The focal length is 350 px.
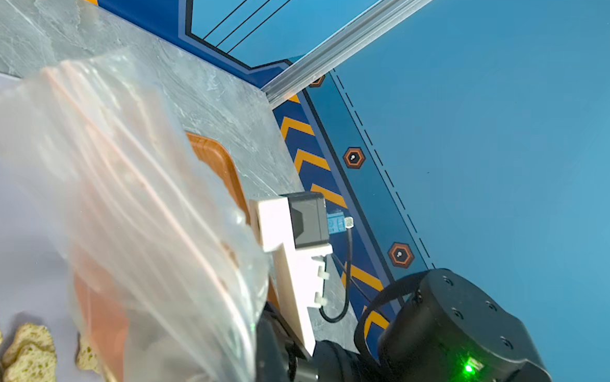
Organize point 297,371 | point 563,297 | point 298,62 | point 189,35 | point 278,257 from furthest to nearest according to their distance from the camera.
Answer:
point 298,62 → point 563,297 → point 189,35 → point 278,257 → point 297,371

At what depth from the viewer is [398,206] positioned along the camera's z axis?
727mm

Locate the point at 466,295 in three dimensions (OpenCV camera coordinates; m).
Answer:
(0.092, 0.055, 0.232)

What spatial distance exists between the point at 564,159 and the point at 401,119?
0.845ft

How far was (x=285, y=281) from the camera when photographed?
0.220 meters

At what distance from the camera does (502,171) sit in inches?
26.08

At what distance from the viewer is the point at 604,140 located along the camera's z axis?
61.2 centimetres

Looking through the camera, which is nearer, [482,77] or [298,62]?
[482,77]

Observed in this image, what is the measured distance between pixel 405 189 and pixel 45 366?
2.071 feet

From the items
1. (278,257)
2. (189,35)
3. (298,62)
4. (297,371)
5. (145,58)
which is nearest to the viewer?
(297,371)

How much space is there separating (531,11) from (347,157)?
0.401 metres

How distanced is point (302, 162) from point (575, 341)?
20.45 inches

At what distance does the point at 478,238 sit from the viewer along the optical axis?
676 millimetres

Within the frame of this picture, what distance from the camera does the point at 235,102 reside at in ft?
1.993

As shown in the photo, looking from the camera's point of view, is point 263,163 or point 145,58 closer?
point 145,58

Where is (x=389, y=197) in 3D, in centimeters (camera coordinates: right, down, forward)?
(15.9, 0.6, 73.3)

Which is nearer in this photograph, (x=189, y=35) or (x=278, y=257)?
(x=278, y=257)

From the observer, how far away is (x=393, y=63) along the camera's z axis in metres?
0.731

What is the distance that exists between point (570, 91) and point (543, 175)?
0.443ft

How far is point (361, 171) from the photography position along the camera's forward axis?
75.3 cm

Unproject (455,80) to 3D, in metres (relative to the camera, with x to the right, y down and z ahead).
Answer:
(0.277, -0.200, 0.690)

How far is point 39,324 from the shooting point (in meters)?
0.217

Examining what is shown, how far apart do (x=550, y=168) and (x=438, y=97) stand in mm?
204
